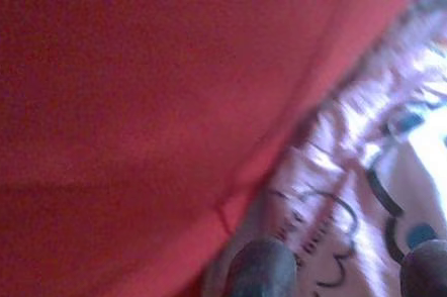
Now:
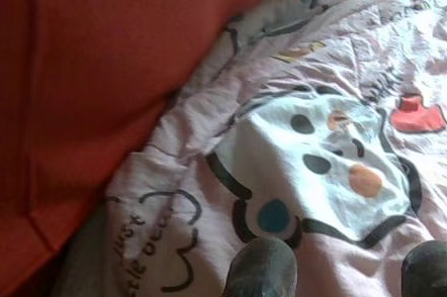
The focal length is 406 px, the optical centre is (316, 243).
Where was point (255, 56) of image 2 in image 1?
[408, 39]
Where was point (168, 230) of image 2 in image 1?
[328, 237]
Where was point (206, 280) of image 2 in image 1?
[357, 286]
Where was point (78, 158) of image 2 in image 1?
[259, 162]
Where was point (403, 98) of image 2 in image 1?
out of view
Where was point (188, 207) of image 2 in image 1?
[347, 218]
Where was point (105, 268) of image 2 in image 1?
hidden
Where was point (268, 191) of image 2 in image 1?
[418, 213]
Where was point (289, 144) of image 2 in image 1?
[442, 169]
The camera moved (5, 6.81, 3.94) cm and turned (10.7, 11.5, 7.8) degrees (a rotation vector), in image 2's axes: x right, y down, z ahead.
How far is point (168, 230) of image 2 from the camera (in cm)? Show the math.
In image 1: (328, 237)
Lens distortion: small
Without the rotation = (328, 237) rotated by (-10.7, -11.5, -7.8) degrees = (250, 318)
Shift in y = 318 − 230 = 88 px
Pixels from centre = 318 − 243 = 75 px
Depth = (focal length × move down − pixels from centre × move ahead) ÷ shift = (406 × 6.81 − 75 × 3.94) ÷ 88 = (2764.86 − 295.5) ÷ 88 = 2469.36 ÷ 88 = 28.1 cm
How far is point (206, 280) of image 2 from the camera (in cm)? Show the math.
In image 1: (357, 286)
Lens distortion: small
Without the rotation = (357, 286) rotated by (-10.7, -11.5, -7.8) degrees = (286, 364)
Shift in y = 364 − 280 = 84 px
Pixels from centre = 364 − 243 = 121 px
Depth = (focal length × move down − pixels from centre × move ahead) ÷ shift = (406 × 6.81 − 121 × 3.94) ÷ 84 = (2764.86 − 476.74) ÷ 84 = 2288.12 ÷ 84 = 27.2 cm
